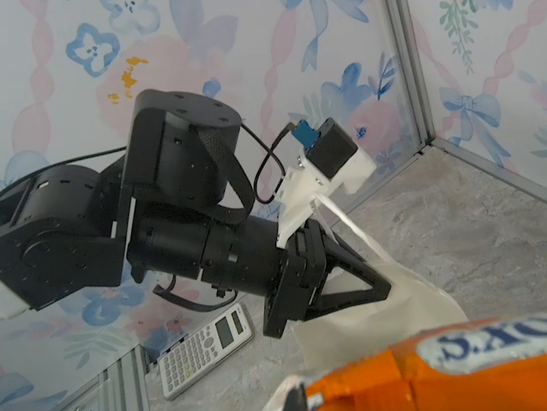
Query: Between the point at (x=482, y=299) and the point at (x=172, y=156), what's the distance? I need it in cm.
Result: about 48.7 cm
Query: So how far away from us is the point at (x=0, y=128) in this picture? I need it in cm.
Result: about 54.8 cm
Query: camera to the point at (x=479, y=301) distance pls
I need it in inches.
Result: about 21.1 in
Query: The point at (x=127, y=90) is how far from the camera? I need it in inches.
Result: about 23.1 in
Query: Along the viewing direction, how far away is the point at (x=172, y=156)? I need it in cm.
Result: about 25.7 cm
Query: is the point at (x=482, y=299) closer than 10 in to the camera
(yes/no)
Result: no
